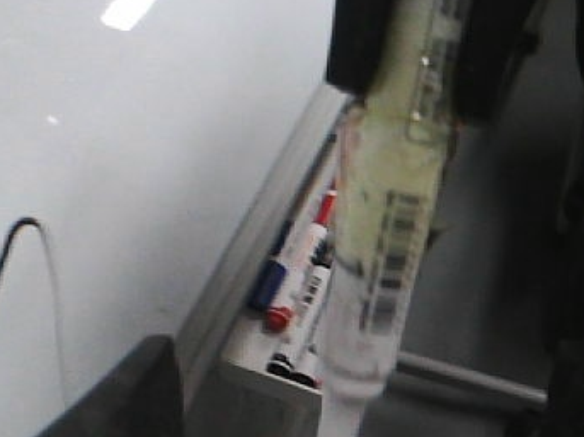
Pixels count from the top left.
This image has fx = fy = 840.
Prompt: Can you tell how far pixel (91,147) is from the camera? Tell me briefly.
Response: Depth: 13.4 in.

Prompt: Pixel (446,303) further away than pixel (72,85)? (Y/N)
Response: Y.

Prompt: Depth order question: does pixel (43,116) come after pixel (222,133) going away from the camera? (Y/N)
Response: N.

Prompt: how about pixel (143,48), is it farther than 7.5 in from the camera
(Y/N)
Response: Y.

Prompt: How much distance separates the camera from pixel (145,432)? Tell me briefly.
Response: About 3.5 in from the camera.

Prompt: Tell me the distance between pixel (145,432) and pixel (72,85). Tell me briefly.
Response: 10.6 in or so.

